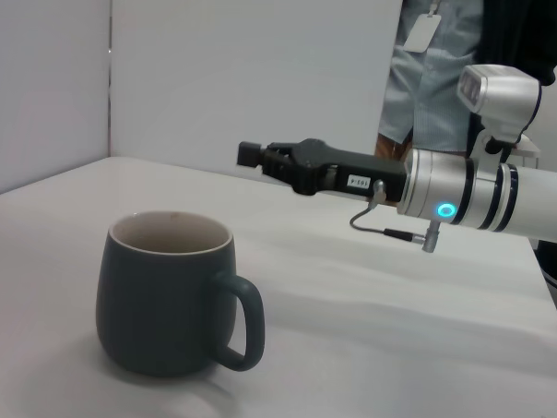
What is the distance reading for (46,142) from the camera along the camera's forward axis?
70.3cm

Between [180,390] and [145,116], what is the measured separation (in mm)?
544

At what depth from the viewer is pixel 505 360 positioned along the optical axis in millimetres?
428

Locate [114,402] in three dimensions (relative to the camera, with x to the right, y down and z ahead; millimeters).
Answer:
(-97, 115, 333)

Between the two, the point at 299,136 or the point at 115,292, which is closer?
the point at 115,292

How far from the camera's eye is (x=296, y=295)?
1.602ft

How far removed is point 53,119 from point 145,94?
0.143 meters

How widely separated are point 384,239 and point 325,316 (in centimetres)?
21.1

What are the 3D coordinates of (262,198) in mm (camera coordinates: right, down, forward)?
(-21, -13, 737)

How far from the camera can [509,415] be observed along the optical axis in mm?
366

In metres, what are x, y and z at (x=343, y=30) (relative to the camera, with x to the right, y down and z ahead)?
(0.081, -0.222, 0.706)

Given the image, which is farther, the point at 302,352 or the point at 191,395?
the point at 302,352

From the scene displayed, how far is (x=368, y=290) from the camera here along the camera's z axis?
1.686 ft

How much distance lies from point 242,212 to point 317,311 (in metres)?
0.239

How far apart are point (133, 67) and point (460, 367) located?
60.0 centimetres

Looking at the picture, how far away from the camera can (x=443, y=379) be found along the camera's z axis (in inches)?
15.53

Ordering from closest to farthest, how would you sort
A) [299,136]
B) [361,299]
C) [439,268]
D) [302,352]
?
[302,352] → [361,299] → [439,268] → [299,136]

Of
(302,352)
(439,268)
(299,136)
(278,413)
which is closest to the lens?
(278,413)

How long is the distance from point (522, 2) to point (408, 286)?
0.713 m

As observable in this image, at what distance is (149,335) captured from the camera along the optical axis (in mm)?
345

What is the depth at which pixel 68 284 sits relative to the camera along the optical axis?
18.23 inches

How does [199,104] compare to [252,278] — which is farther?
[199,104]

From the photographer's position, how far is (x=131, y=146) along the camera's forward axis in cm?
83.7
